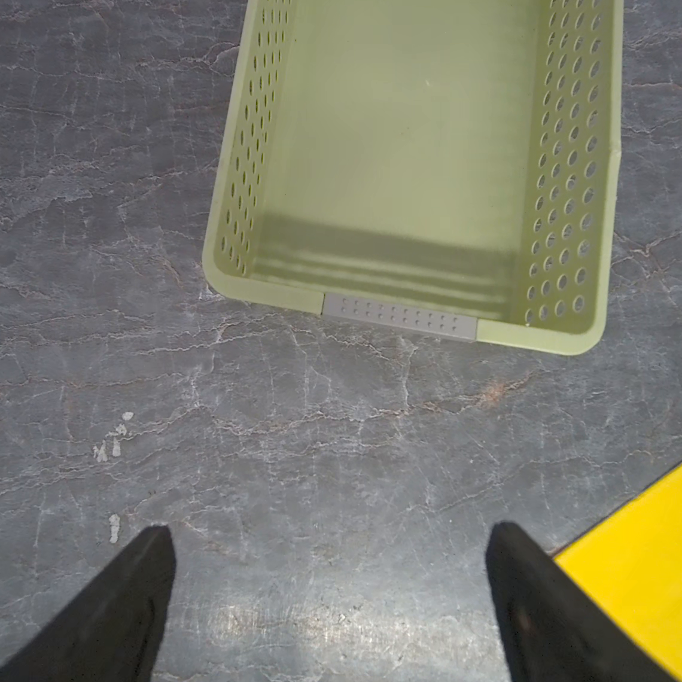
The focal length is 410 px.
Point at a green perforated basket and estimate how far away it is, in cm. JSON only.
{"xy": [413, 198], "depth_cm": 29.8}
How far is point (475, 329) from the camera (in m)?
0.206
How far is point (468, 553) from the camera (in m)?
0.271
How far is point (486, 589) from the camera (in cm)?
26.9
